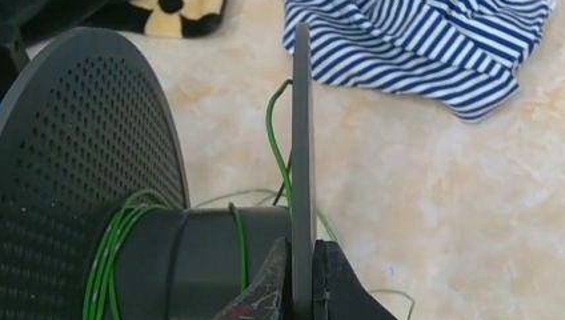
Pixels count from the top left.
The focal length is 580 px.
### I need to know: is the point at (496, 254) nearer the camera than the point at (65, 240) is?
no

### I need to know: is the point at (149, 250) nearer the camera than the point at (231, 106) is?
yes

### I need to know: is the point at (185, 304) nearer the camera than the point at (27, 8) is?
yes

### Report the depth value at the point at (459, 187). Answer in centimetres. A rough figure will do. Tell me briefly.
Seen from the camera, the point at (459, 187) lies at a depth of 47 centimeters.

